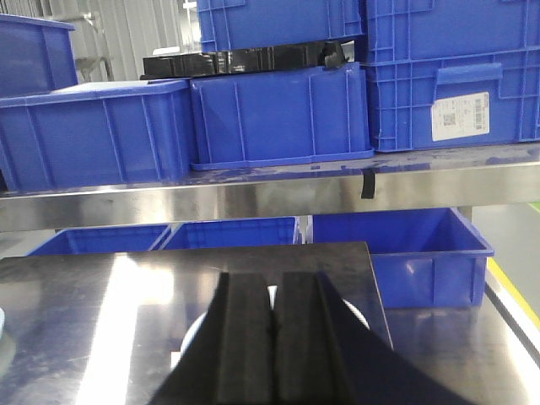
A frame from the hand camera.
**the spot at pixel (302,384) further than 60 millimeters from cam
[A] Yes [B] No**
[A]

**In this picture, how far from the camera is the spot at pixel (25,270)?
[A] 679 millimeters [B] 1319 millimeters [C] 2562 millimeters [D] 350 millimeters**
[A]

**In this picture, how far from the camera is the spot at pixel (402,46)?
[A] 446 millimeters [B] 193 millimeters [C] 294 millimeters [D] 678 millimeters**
[D]

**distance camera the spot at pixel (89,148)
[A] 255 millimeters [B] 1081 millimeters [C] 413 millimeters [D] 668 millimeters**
[D]

